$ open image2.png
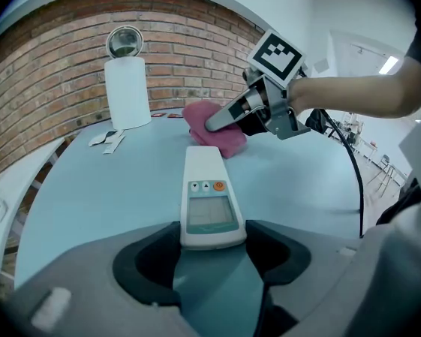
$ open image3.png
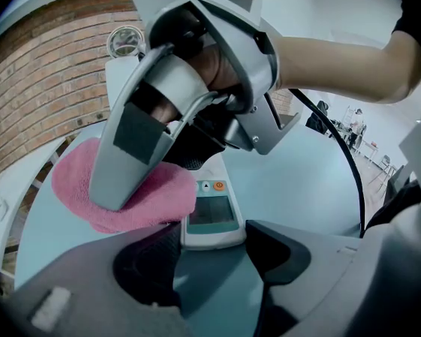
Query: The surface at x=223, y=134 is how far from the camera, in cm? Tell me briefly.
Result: Maybe 9.9 centimetres.
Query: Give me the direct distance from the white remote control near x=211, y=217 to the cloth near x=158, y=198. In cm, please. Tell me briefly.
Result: Looks like 5.2 centimetres.
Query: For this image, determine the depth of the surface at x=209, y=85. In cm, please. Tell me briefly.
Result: Close to 7.2 centimetres.
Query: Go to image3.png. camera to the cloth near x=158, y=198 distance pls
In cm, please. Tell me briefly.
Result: Maybe 10.0 centimetres.
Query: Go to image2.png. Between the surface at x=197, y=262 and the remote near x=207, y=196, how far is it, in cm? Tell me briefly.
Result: 6.1 centimetres
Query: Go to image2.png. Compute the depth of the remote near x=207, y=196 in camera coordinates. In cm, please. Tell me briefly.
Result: 11.3 centimetres or so.
